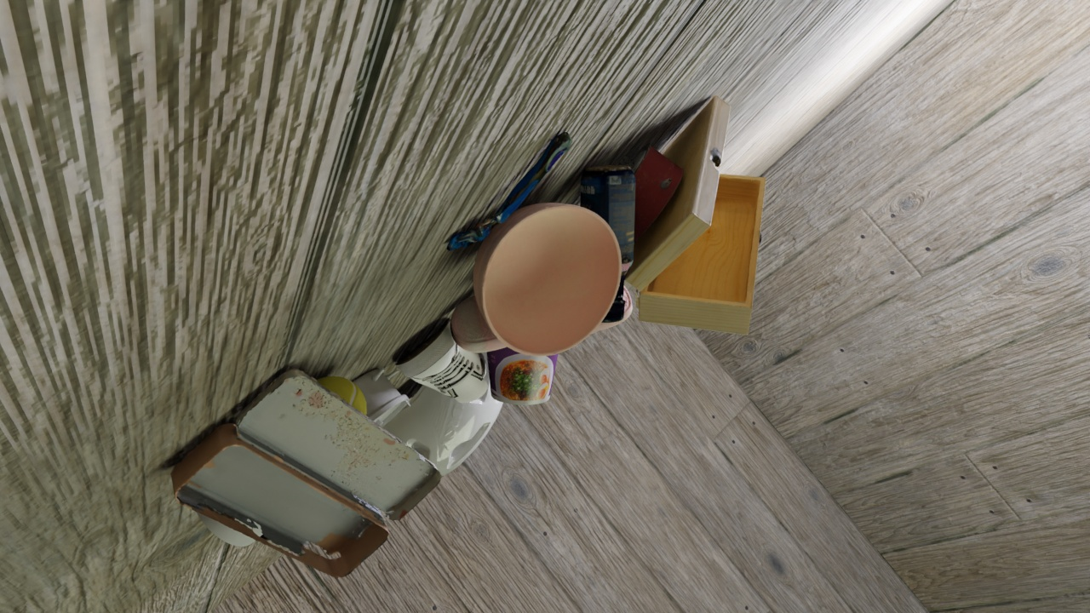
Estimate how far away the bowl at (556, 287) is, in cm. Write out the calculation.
Edges: (548, 203), (548, 354)
Real size across the line of sight: about 14.5 cm
Size in the image = 354 - 203 = 151 px
Focal length: about 780 px
Depth = focal length * real size / size in the image = 780 * 14.5 / 151 = 74.9 cm
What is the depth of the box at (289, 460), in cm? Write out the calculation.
Edges: (219, 426), (384, 542)
Real size across the line of sight: about 18.5 cm
Size in the image = sqrt((384 - 219)^2 + (542 - 426)^2) = 202 px
Depth = focal length * real size / size in the image = 780 * 18.5 / 202 = 71.4 cm
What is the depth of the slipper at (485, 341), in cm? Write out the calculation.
Edges: (449, 325), (632, 314)
Real size across the line of sight: about 22.2 cm
Size in the image = sqrt((632 - 449)^2 + (325 - 314)^2) = 183 px
Depth = focal length * real size / size in the image = 780 * 22.2 / 183 = 94.6 cm
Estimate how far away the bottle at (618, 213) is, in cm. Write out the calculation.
Edges: (606, 166), (606, 327)
Real size across the line of sight: about 16.7 cm
Size in the image = 327 - 166 = 161 px
Depth = focal length * real size / size in the image = 780 * 16.7 / 161 = 80.9 cm
